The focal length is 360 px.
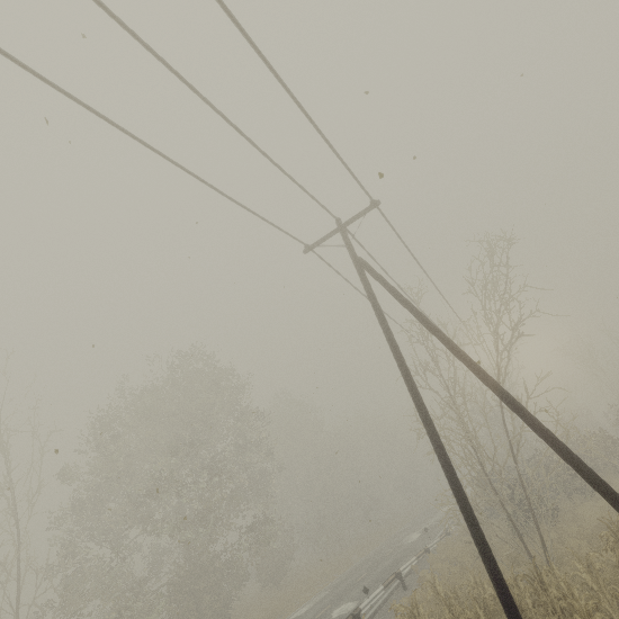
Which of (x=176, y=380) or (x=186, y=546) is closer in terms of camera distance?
(x=186, y=546)

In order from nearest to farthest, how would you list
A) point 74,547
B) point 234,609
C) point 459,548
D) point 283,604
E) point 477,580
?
point 477,580 → point 459,548 → point 74,547 → point 283,604 → point 234,609

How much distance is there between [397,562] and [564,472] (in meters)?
11.5

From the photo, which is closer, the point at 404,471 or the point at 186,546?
the point at 186,546

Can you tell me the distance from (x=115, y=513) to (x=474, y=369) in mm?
24503

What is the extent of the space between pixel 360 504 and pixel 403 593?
29375 millimetres

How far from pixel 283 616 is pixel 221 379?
15502 mm

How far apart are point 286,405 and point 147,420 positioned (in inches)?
911

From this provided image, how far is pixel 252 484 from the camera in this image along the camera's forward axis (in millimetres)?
27969

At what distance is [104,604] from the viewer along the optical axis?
67.5ft

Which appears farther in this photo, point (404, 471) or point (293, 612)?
point (404, 471)

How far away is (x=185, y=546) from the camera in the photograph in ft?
76.5

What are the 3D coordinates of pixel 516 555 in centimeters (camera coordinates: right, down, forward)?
(875, 1047, 1540)

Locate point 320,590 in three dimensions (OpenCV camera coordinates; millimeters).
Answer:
(745, 19591, 25290)

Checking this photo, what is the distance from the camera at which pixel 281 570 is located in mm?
32725

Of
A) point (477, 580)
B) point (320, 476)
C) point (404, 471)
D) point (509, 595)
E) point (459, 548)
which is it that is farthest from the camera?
point (404, 471)

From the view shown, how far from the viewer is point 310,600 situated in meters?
23.1

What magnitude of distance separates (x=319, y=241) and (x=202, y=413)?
18419mm

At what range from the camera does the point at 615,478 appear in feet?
70.6
